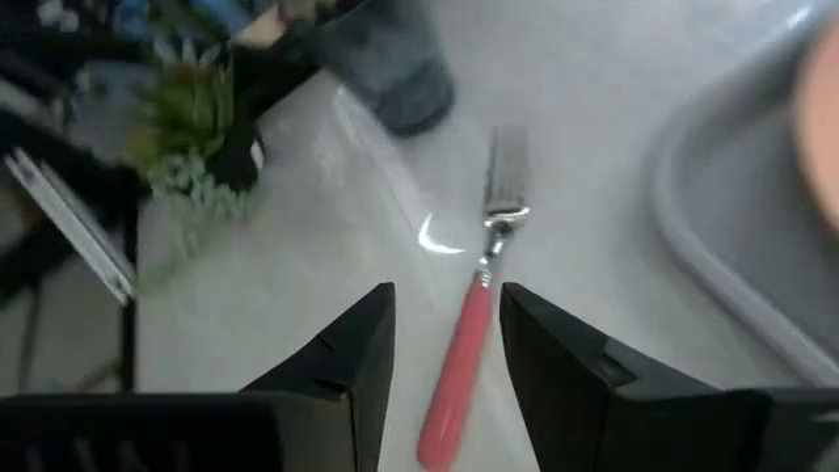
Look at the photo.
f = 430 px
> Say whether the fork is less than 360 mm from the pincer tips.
yep
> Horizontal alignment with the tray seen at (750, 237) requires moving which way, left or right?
right
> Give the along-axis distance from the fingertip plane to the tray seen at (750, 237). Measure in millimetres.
95 mm
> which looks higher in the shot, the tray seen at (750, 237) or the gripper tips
the tray seen at (750, 237)
